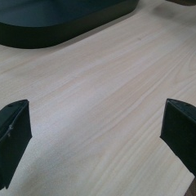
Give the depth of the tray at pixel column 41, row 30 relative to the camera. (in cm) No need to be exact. 18 centimeters.
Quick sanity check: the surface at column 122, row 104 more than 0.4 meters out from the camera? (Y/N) N.
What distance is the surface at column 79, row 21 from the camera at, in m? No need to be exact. 0.21 meters.
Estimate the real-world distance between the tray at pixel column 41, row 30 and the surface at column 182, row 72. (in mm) 189 millimeters.
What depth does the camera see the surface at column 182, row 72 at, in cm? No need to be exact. 25 centimeters.
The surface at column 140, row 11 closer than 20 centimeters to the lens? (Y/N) N.
